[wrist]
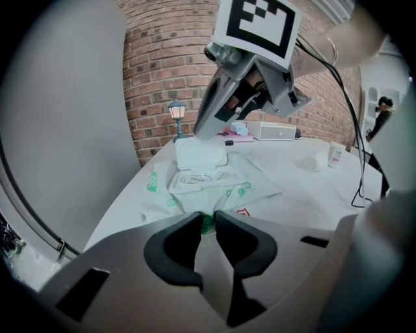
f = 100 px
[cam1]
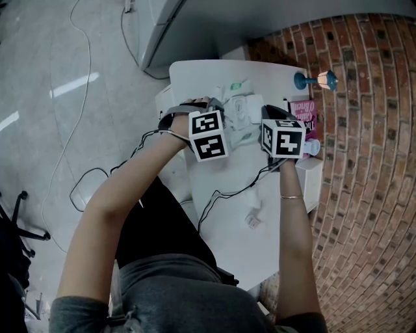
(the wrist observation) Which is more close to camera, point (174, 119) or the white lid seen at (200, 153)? the white lid seen at (200, 153)
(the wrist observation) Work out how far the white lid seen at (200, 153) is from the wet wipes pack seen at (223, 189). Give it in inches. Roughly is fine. 3 inches
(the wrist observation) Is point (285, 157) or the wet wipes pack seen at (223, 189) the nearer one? the wet wipes pack seen at (223, 189)
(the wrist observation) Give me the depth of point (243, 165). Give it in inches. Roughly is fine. 6 inches
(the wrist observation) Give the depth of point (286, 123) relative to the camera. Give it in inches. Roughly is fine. 21 inches
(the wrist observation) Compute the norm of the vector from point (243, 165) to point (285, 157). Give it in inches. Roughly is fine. 9 inches
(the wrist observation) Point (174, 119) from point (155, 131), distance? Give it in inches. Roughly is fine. 7 inches
